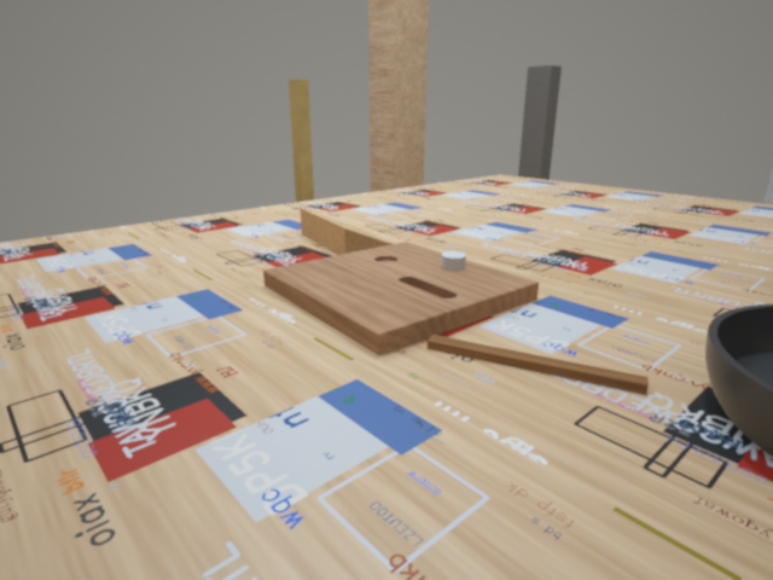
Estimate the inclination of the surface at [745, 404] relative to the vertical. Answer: Roughly 12°.
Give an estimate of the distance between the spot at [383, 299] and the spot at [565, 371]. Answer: Roughly 11.2 cm.
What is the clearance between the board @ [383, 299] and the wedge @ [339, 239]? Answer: Roughly 1.3 cm.
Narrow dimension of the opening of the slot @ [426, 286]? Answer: Roughly 1.3 cm.
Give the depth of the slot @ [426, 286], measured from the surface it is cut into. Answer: Roughly 0.7 cm.
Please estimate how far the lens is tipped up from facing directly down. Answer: Roughly 70°.
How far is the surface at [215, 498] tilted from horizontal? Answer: Roughly 0°.
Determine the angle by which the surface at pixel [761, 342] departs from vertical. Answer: Roughly 22°.
